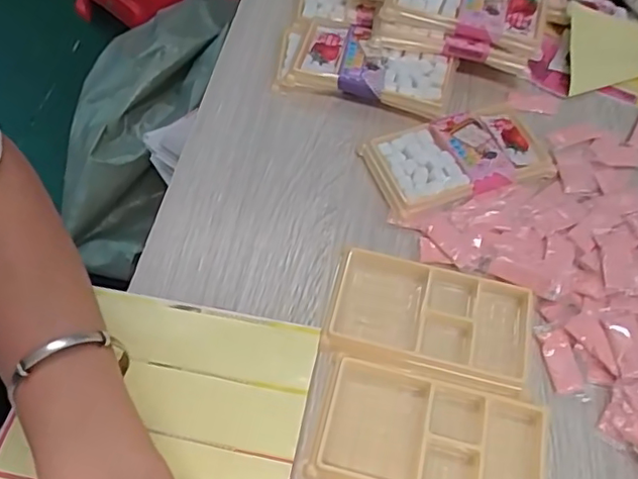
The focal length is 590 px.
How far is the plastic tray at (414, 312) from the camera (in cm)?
38.7
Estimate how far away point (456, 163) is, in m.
0.452
